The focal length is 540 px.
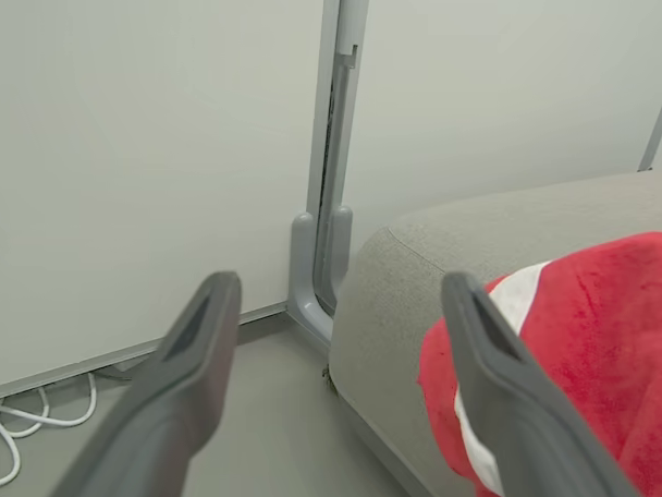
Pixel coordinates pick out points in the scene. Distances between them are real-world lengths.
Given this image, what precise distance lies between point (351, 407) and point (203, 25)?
503 millimetres

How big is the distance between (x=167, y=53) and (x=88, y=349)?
40.8cm

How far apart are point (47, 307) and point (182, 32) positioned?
15.06 inches

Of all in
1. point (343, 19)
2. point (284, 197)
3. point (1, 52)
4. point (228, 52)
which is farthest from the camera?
point (284, 197)

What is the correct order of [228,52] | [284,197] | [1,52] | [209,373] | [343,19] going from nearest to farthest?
1. [209,373]
2. [1,52]
3. [228,52]
4. [343,19]
5. [284,197]

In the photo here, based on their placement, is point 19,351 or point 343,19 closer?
point 19,351

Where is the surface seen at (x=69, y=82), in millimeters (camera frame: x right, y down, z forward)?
(-286, -182, 589)

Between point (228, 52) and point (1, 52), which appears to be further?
point (228, 52)

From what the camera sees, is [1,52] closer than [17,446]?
Yes

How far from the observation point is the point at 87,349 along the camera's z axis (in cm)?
73.9

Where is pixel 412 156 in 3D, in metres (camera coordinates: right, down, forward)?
(0.148, -0.164, 0.942)

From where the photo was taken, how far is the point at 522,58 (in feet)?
3.24

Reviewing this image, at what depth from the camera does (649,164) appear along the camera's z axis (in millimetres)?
1485

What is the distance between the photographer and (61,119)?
1.973 ft

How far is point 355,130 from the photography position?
847 millimetres

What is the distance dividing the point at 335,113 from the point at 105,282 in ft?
1.35

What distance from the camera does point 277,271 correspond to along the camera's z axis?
880 millimetres

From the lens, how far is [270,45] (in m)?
0.71

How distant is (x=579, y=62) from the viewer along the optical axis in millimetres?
1092

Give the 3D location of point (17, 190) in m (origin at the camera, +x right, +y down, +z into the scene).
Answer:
(-0.351, -0.065, 0.606)

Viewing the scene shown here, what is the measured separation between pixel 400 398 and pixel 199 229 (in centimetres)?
38.1

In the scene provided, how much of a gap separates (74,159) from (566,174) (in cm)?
108.2

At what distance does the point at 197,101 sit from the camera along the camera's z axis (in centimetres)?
68.2
